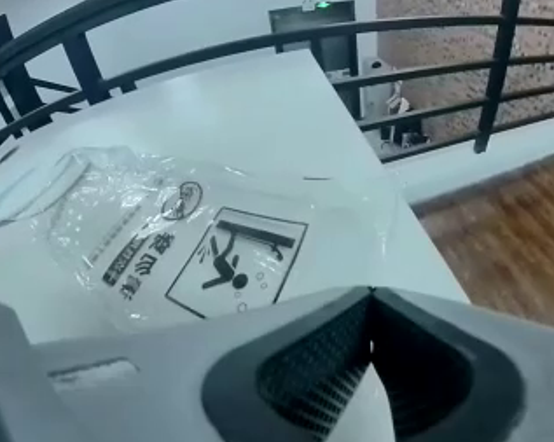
what is distance between the bag at (163, 233) and the spot at pixel (296, 62)
Use centimeters. Use a full sentence.
The bag at (163, 233) and the spot at pixel (296, 62) sit about 37.4 cm from each other.

How far apart, point to point, are the spot at pixel (511, 93) and the spot at pixel (509, 241)? Use centimeters. Use a full sentence.
Between the spot at pixel (511, 93) and the spot at pixel (509, 241), the distance is 67.7 cm.

Looking at this photo, what's the depth of the spot at pixel (472, 128)? Use centimeters. Use a full sentence.
Measured from the camera, the spot at pixel (472, 128) is 270.1 cm away.

Between the spot at pixel (352, 11) and the spot at pixel (432, 271), what's the distance? Use centimeters. Use a full sentence.
The straight-line distance between the spot at pixel (352, 11) and the spot at pixel (432, 271) is 668.3 cm.

Quick one: depth of the bag at (163, 233)? Use centimeters. Use a full sentence.
The z-distance from the camera to the bag at (163, 233) is 22.8 cm.

How far off is the spot at pixel (296, 62) from whoever took this picture? Use centimeters. Use a full sentence.
Looking through the camera, the spot at pixel (296, 62) is about 42.9 cm away.

The spot at pixel (352, 11): how much farther than the spot at pixel (437, 51)? Use centimeters. Use a full sentence.
The depth of the spot at pixel (352, 11) exceeds that of the spot at pixel (437, 51) by 165.4 cm.

Are the camera and the spot at pixel (432, 271) more than 19 cm apart? (Y/N)
N

